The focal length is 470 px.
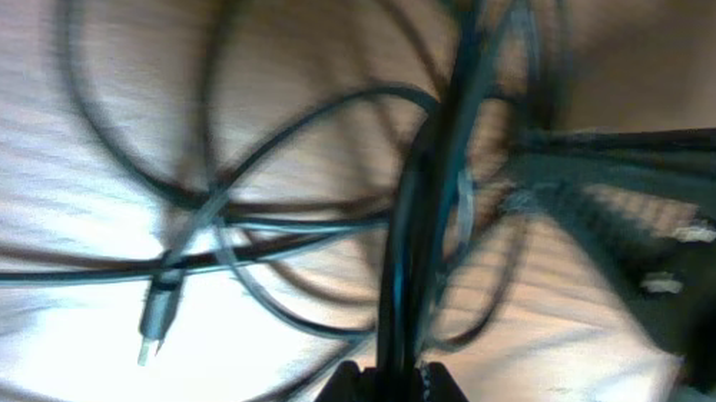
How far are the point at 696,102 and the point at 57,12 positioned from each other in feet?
0.85

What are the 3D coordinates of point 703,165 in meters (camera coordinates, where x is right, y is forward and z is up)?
(0.091, 0.115, 0.010)

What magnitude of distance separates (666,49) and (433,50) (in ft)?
0.38

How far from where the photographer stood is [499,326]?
8.65 inches

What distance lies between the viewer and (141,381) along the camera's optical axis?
17.1cm

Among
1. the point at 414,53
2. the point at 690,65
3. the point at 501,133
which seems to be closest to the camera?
the point at 414,53

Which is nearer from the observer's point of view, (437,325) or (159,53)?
(159,53)

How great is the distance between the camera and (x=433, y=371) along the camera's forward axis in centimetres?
8.5

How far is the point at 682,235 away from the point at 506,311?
0.10m

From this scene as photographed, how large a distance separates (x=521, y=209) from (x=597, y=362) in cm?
12.3

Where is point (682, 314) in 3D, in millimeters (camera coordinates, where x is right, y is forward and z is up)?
(95, 127, -33)

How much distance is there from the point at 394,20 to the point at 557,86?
77 millimetres

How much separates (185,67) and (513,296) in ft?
0.55

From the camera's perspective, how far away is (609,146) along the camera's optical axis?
138 millimetres

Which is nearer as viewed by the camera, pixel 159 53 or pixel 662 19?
pixel 159 53

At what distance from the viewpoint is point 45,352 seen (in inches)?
6.22

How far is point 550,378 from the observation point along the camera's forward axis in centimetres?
24.5

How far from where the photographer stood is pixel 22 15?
0.13 metres

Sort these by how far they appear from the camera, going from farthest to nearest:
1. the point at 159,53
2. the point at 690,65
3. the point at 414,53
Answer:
the point at 690,65 → the point at 414,53 → the point at 159,53

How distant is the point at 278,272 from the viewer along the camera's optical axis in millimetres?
175

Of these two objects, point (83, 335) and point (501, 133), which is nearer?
point (83, 335)

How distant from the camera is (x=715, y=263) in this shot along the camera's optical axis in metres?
0.12

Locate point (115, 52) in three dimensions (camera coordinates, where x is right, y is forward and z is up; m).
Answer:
(-0.068, 0.138, 0.042)
